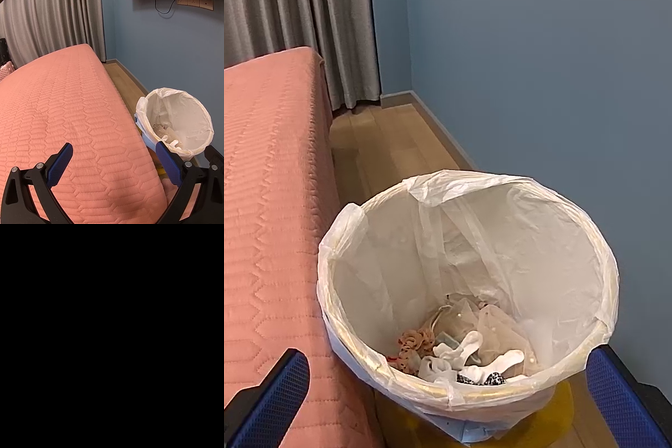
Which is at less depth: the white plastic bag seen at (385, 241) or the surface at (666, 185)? That would be the white plastic bag seen at (385, 241).
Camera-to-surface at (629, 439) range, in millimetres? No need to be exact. The depth is 66mm.
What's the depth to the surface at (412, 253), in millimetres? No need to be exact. The camera is 389mm from the surface at (412, 253).
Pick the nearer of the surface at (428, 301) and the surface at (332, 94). The surface at (428, 301), by the look of it.
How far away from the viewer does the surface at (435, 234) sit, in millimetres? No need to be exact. The surface at (435, 234) sits about 385mm away.
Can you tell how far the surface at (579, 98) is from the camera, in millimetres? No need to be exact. About 584mm.
